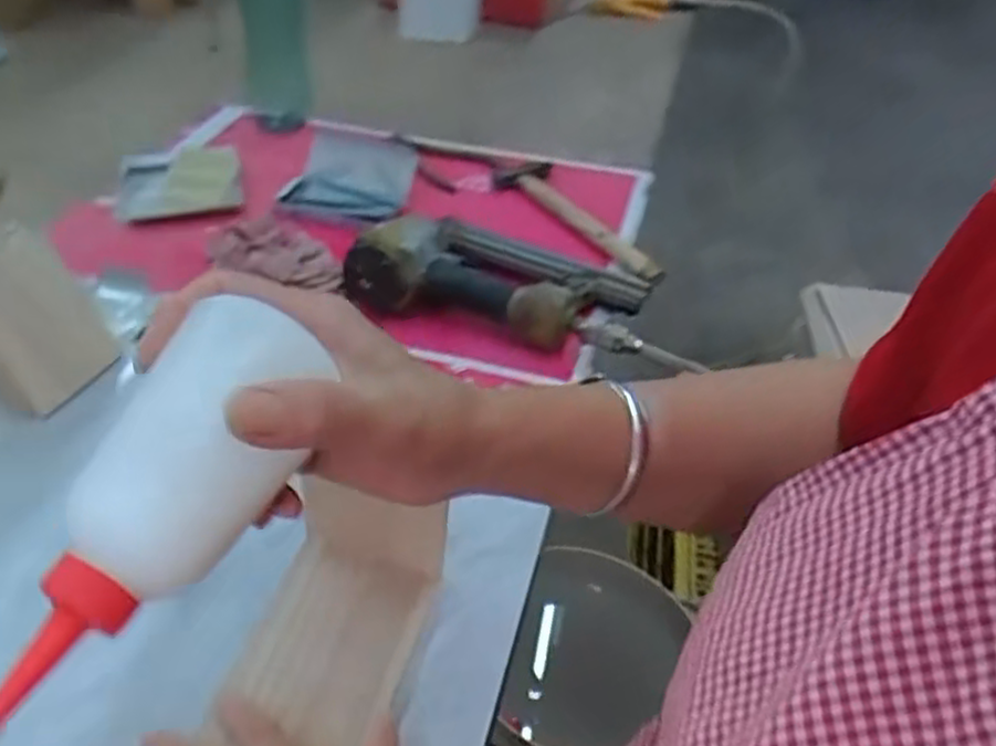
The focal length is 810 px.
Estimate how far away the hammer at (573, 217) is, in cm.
82.3
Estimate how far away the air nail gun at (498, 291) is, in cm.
71.7
